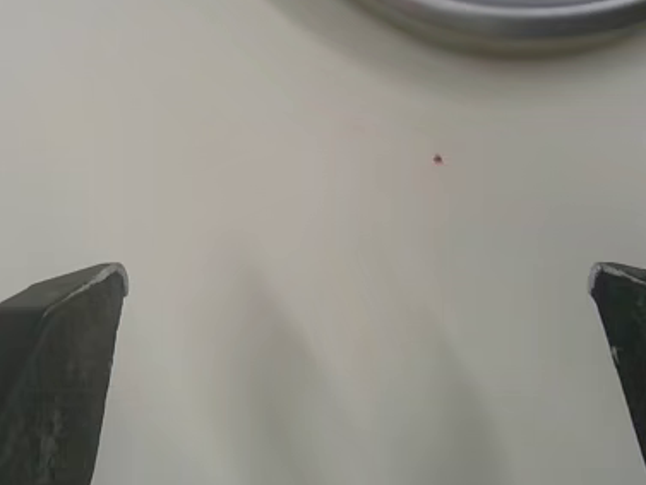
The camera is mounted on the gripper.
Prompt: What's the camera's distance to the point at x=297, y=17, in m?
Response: 0.178

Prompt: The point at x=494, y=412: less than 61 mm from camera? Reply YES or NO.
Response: NO

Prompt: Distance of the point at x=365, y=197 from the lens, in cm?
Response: 16.1

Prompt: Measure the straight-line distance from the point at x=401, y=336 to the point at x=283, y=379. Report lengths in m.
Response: 0.028

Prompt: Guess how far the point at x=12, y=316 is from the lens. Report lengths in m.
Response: 0.073

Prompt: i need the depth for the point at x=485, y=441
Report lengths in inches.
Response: 5.6

